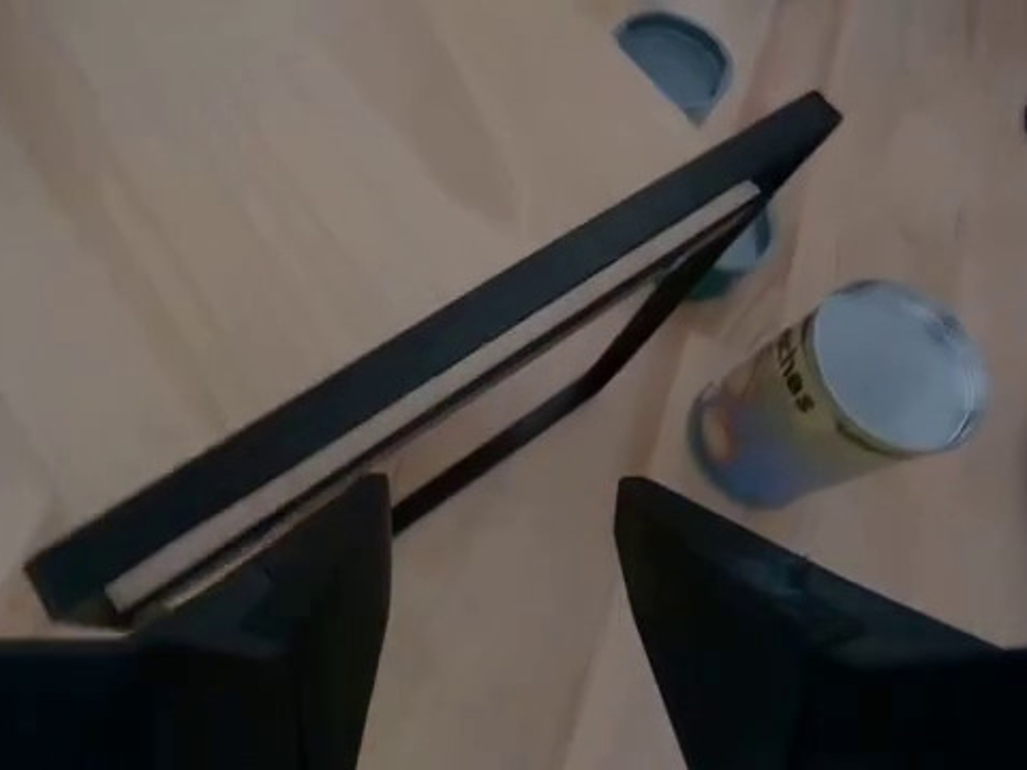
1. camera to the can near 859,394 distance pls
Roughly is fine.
roughly 25 centimetres
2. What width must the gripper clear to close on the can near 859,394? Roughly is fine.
roughly 6 centimetres
